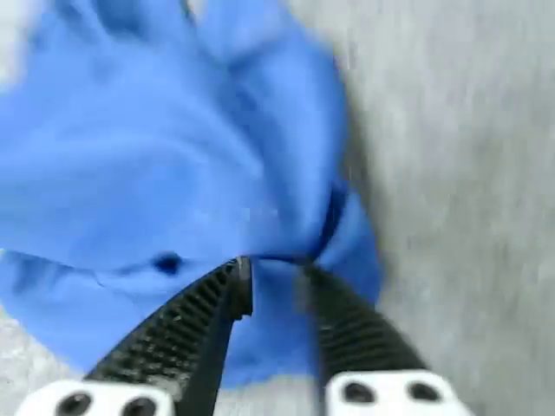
- sensor-to-point at (495, 67) distance (millimetres): 217
- sensor-to-point at (486, 57) distance (millimetres): 218
- the point at (339, 43) z distance from camera (millimetres): 232
- range to the point at (328, 400) (millimetres): 72
